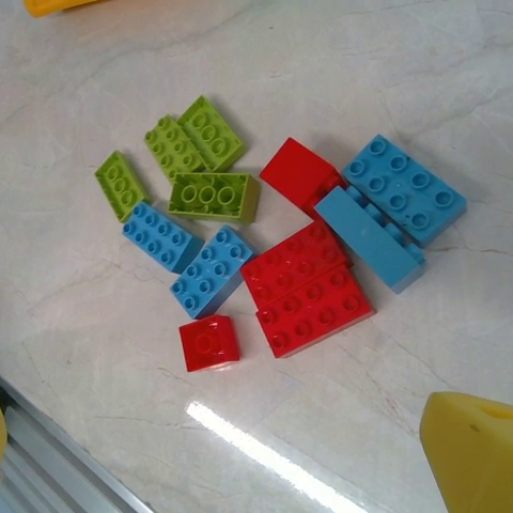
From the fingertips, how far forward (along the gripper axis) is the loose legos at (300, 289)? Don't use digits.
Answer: Fifteen centimetres
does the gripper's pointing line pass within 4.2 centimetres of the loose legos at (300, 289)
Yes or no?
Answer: No
